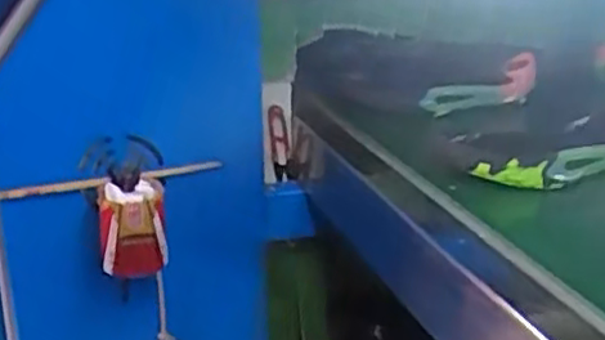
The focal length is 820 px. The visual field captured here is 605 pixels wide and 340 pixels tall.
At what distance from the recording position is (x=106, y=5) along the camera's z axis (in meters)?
0.99

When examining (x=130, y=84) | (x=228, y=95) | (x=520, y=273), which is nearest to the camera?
(x=520, y=273)

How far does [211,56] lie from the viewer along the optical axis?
88.9 cm

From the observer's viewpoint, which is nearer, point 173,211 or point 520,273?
point 520,273

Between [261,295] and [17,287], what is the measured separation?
27.8cm

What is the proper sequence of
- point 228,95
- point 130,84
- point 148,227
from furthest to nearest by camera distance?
point 130,84 → point 228,95 → point 148,227

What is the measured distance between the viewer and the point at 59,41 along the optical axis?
1076mm

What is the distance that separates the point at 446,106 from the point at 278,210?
0.23 metres

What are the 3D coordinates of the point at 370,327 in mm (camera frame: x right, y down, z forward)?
(84, 197, 1024)

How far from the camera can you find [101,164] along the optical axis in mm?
888

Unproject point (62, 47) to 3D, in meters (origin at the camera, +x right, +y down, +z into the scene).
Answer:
(-0.309, -0.158, 1.071)

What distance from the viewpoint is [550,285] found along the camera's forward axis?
52.8cm

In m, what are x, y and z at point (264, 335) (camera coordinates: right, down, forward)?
(-0.047, 0.204, 1.017)

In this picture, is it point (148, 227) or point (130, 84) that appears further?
point (130, 84)

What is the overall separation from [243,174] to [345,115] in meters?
0.13

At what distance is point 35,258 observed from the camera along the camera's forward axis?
90.8 centimetres

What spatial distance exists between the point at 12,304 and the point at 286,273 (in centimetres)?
30.8

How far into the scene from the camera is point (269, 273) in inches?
38.75

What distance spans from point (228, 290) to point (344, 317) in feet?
0.50

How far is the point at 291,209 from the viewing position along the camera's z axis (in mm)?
933

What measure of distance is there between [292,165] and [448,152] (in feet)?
0.79

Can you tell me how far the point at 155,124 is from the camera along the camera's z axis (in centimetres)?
100.8
